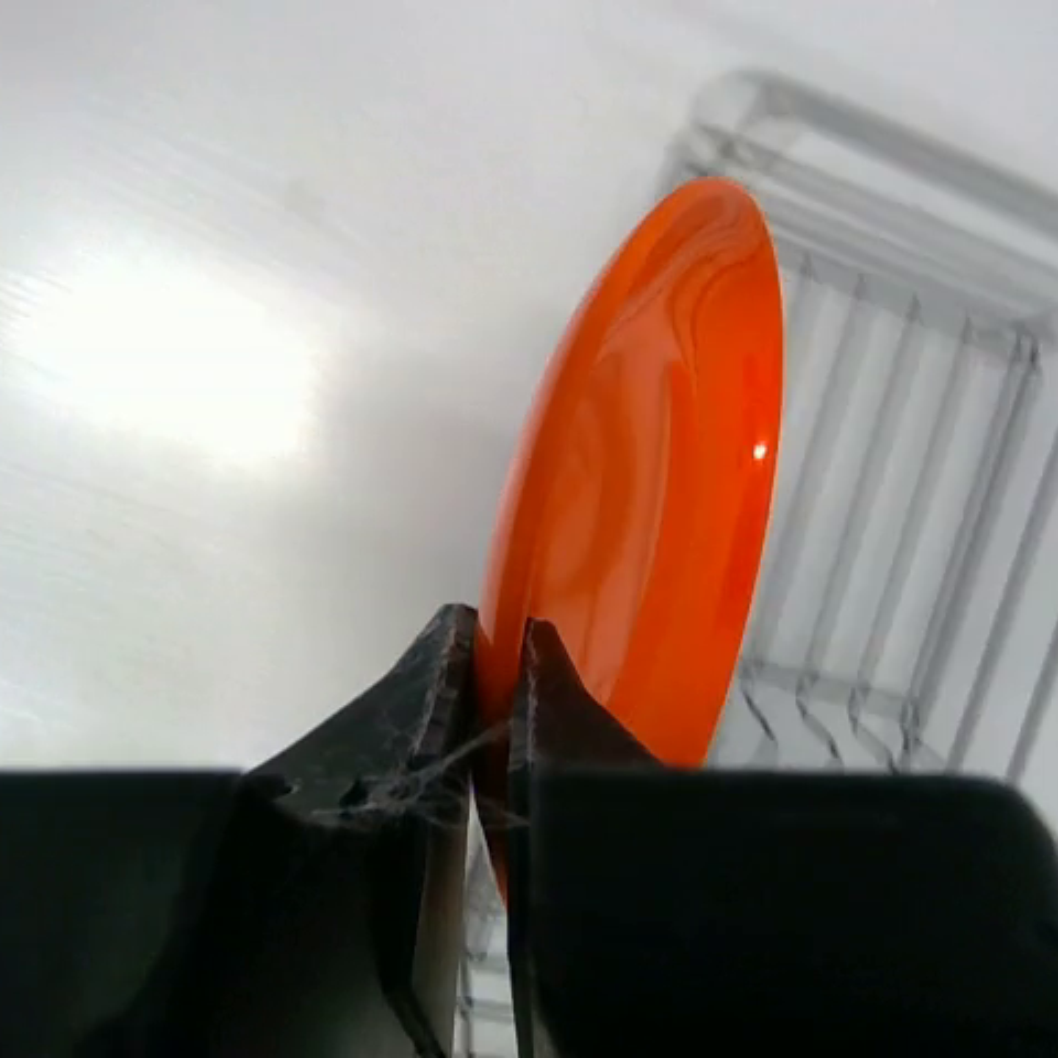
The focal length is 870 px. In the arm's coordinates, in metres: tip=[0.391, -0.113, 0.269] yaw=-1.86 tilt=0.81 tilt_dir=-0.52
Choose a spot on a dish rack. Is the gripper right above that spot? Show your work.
Dish rack: pixel (1008, 364)
Going straight down, the gripper lands at: (388, 518)
Error right in the picture ≈ 0.318 m
Error up in the picture ≈ 0.079 m
Picture right, in the arm's axes = (cos(yaw), sin(yaw)) = (cos(-1.86), sin(-1.86)) = (-0.285, -0.958)
Picture up, in the arm's axes = (-sin(yaw), cos(yaw)) = (0.958, -0.285)
Move = error right × picture right + error up × picture up = 0.318 × (-0.285, -0.958) + 0.079 × (0.958, -0.285) = (-0.015, -0.327) m
Goal = tip + move = (0.391, -0.113) + (-0.015, -0.327) = (0.376, -0.440) m
Length of the move = √((-0.015)² + (-0.327)²) = 0.327 m
Lined up (within 0.02 m)? 0.327 ≥ 0.02, so no
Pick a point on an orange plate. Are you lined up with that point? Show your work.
Orange plate: pixel (635, 501)
Going straight down, the gripper lands at: (388, 518)
Error right in the picture ≈ 0.038 m
Error up in the picture ≈ 0.021 m
Picture right, in the arm's axes = (cos(yaw), sin(yaw)) = (cos(-1.86), sin(-1.86)) = (-0.285, -0.958)
Picture up, in the arm's axes = (-sin(yaw), cos(yaw)) = (0.958, -0.285)
Move = error right × picture right + error up × picture up = 0.038 × (-0.285, -0.958) + 0.021 × (0.958, -0.285) = (0.009, -0.042) m
Goal = tip + move = (0.391, -0.113) + (0.009, -0.042) = (0.400, -0.155) m
Length of the move = √(0.009² + (-0.042)²) = 0.043 m
Lined up (within 0.02 m)? 0.043 ≥ 0.02, so no
